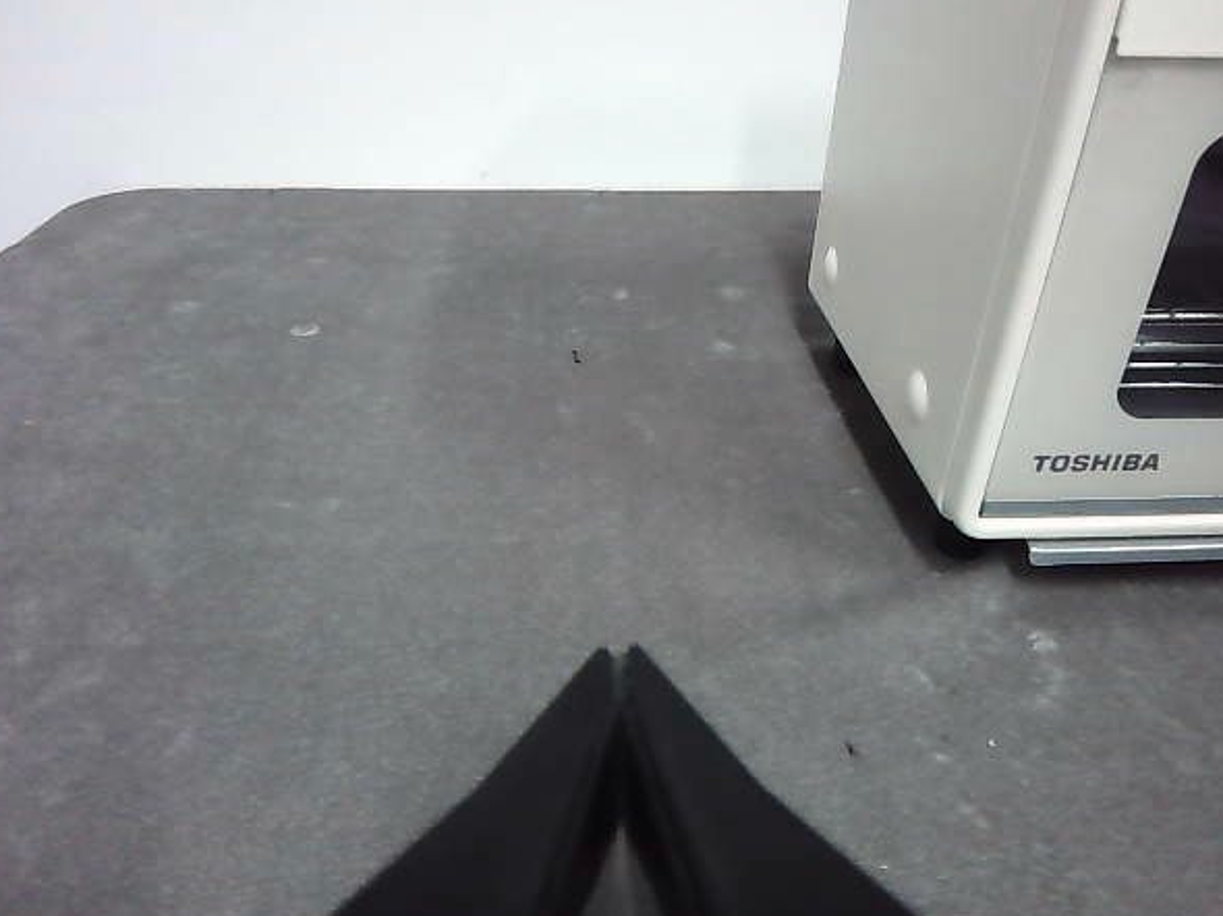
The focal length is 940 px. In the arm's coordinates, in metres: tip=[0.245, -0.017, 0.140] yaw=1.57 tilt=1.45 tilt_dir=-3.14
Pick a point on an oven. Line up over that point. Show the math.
Oven: pixel (979, 258)
Going straight down, the gripper lands: below the image
Offset right in the image ≈ 0.107 m
Offset up in the image ≈ 0.187 m
Image right, in the arm's axes = (cos(yaw), sin(yaw)) = (cos(1.57), sin(1.57)) = (0.001, 1.000)
Image up, in the arm's axes = (-sin(yaw), cos(yaw)) = (-1.000, 0.001)
Move = offset right * image right + offset up * image up = 0.107 * (0.001, 1.000) + 0.187 * (-1.000, 0.001) = (-0.187, 0.107) m
New position = tip + move = (0.245, -0.017) + (-0.187, 0.107) = (0.058, 0.090) m
Length of the move = sqrt((-0.187)^2 + 0.107^2) = 0.215 m
Lined up before the move (within 0.02 m)? 0.215 >= 0.02, so no
